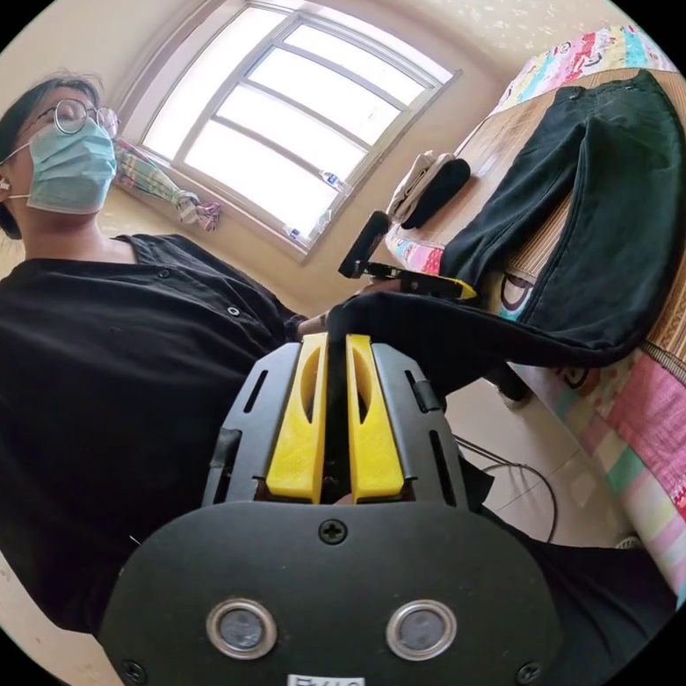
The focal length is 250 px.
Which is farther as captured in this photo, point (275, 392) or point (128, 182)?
point (128, 182)

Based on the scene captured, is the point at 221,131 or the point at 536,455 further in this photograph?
the point at 221,131

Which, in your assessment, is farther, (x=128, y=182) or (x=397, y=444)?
(x=128, y=182)

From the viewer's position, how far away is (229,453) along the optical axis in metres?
0.066

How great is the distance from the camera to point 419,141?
1301 millimetres

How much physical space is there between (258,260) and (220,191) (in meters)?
0.708

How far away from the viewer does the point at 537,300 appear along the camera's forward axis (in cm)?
25.1

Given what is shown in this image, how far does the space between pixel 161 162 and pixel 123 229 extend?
0.971 metres

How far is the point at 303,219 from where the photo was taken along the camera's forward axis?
173.9 centimetres

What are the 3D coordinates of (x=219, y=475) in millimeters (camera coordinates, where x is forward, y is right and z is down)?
(59, -35, 38)

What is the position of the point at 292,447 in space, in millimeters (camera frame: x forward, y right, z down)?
(69, -15, 31)

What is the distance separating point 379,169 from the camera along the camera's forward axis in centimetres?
142.4

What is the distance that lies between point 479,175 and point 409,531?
89.8 cm

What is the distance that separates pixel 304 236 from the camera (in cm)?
175.6

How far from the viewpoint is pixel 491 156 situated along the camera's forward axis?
59.3cm

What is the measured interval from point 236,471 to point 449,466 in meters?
0.061

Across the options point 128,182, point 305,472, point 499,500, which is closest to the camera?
point 305,472

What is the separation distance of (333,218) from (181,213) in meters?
1.107

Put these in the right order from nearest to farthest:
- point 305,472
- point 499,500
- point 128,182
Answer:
point 305,472 < point 499,500 < point 128,182

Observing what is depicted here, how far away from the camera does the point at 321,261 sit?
1747mm

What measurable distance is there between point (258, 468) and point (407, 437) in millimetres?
45

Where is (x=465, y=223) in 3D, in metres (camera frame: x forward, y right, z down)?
(0.530, 0.308, -0.292)

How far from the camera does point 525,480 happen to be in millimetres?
590
